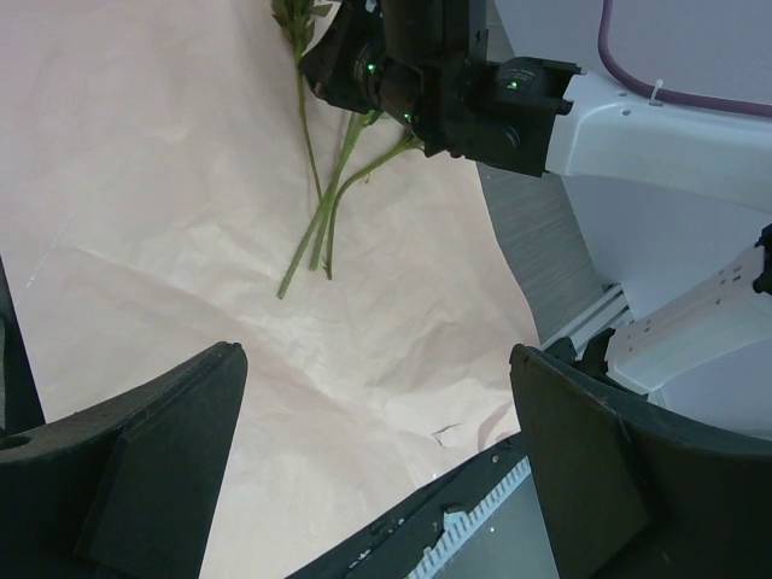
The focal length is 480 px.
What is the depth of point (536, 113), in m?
0.326
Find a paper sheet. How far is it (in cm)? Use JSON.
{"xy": [157, 198], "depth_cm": 39.3}
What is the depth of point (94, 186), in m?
0.366
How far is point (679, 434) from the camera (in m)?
0.073
